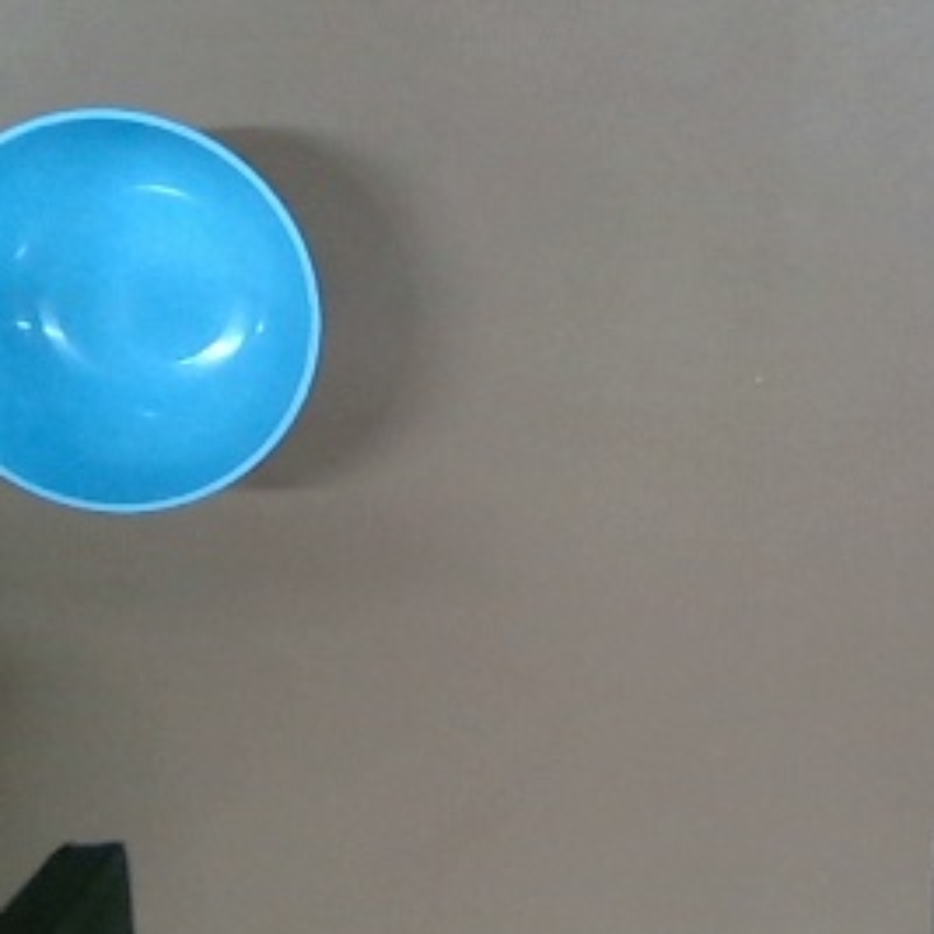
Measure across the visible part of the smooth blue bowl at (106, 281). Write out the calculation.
Real size ~ 13.4 cm
Opposite edges: (111, 110), (111, 508)
Size in pixels = 508 - 110 = 398 px
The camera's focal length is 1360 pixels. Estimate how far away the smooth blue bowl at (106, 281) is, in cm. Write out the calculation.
Depth = focal length * real size / size in pixels = 1360 * 13.4 / 398 = 45.8 cm
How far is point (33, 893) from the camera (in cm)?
13.5
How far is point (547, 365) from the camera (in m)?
0.512
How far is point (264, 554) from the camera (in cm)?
52.0
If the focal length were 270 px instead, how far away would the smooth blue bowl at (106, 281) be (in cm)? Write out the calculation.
Depth = focal length * real size / size in pixels = 270 * 13.4 / 398 = 9.1 cm
